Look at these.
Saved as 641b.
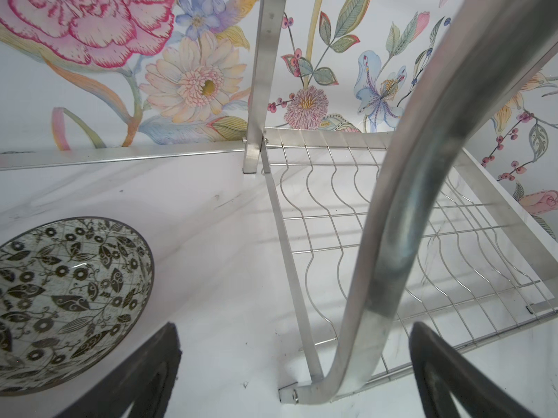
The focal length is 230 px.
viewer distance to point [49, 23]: 24.7cm
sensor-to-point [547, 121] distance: 45.7cm
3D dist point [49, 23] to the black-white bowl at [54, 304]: 25.5cm
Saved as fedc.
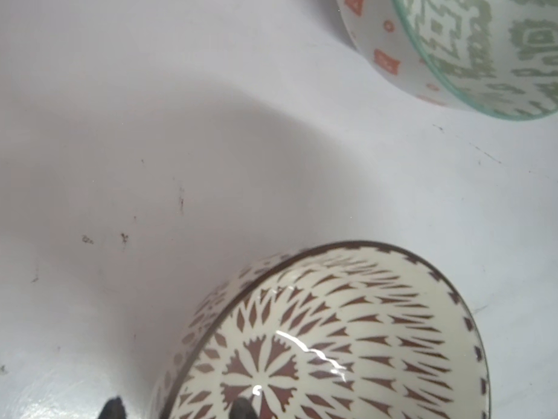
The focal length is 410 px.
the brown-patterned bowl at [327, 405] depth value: 17.0cm
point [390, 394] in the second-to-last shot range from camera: 23.6cm
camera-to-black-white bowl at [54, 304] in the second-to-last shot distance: 21.8cm
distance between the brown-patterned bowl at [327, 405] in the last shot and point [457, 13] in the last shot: 16.3cm
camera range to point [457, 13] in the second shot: 19.7cm
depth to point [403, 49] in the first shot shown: 40.8cm
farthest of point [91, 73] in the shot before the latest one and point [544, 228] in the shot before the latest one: Point [544, 228] in the shot before the latest one
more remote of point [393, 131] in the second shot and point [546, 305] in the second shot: Point [546, 305] in the second shot
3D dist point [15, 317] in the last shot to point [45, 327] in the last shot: 1.1cm
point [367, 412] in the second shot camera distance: 16.5cm
